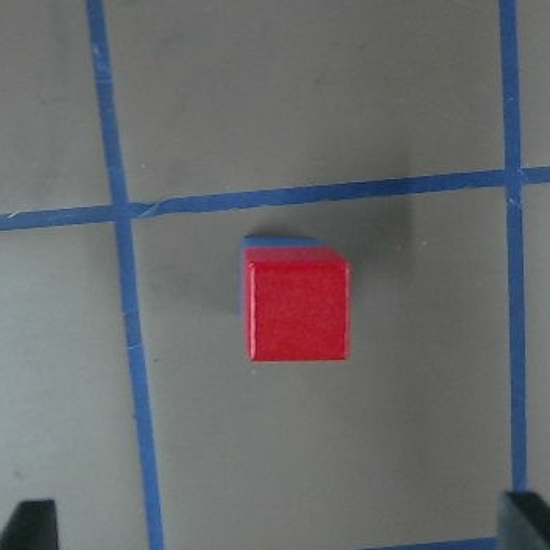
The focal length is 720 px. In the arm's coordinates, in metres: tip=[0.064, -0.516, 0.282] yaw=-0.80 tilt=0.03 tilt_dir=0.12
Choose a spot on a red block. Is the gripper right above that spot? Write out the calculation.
Red block: pixel (298, 285)
Where the gripper would land: (232, 303)
Gap right in the picture ≈ 0.029 m
Gap up in the picture ≈ 0.024 m
Picture right, in the arm's axes = (cos(yaw), sin(yaw)) = (cos(-0.80), sin(-0.80)) = (0.697, -0.717)
Picture up, in the arm's axes = (-sin(yaw), cos(yaw)) = (0.717, 0.697)
Move = gap right × picture right + gap up × picture up = 0.029 × (0.697, -0.717) + 0.024 × (0.717, 0.697) = (0.037, -0.004) m
Target = tip + move = (0.064, -0.516) + (0.037, -0.004) = (0.101, -0.520) m
Distance to move = √(0.037² + (-0.004)²) = 0.037 m
Lined up (within 0.02 m)? 0.037 ≥ 0.02, so no
